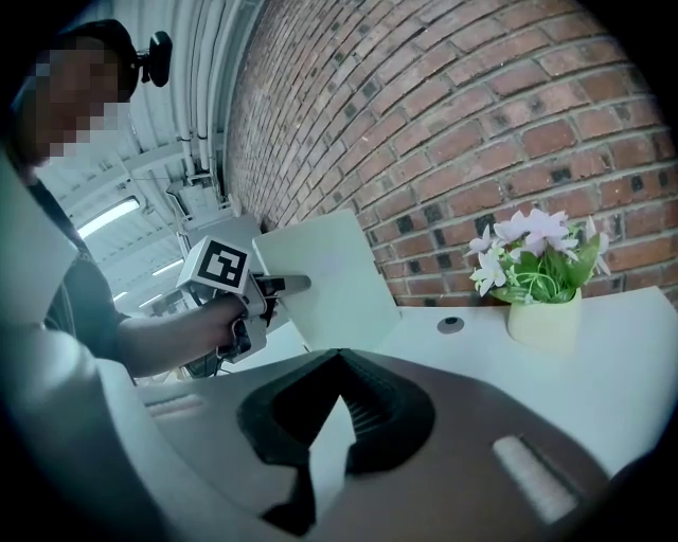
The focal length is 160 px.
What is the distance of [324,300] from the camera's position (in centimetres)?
31.6

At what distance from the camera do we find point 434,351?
0.846 feet

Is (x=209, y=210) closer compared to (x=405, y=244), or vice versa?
(x=405, y=244)

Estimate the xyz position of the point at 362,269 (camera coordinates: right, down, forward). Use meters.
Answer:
(0.056, -0.002, 0.374)

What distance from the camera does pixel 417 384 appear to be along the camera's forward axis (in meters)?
0.060

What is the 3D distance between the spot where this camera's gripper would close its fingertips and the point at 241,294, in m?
0.136

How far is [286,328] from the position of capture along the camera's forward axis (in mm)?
735

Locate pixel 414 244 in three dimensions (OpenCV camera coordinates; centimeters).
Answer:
(19.6, -6.8, 39.0)

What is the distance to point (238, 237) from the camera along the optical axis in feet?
3.283

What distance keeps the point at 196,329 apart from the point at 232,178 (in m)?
1.997

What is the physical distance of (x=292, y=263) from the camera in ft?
0.951

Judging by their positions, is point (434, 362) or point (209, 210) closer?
point (434, 362)

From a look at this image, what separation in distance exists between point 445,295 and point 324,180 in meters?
0.532

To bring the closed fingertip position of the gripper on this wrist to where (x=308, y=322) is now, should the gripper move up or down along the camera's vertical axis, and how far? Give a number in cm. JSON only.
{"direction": "down", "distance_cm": 4.7}

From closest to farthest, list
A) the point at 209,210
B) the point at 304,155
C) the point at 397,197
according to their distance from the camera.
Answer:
the point at 397,197, the point at 304,155, the point at 209,210

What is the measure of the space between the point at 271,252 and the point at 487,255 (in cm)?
34.6

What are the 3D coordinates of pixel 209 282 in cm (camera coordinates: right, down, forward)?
(-14.8, 1.4, 15.5)

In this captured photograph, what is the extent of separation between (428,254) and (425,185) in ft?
0.544

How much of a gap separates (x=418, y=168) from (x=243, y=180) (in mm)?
1484

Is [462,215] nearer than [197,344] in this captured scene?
No

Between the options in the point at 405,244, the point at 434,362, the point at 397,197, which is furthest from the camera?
the point at 405,244

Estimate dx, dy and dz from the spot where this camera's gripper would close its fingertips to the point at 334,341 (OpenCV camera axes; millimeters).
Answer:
(-3, 94, 207)

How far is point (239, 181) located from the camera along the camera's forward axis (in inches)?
50.23

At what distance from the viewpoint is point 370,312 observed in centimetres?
36.9

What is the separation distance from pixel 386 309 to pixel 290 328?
19.99 inches

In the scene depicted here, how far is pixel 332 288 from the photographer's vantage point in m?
0.327

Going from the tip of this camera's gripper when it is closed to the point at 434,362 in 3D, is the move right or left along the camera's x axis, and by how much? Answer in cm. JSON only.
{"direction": "right", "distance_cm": 17.6}
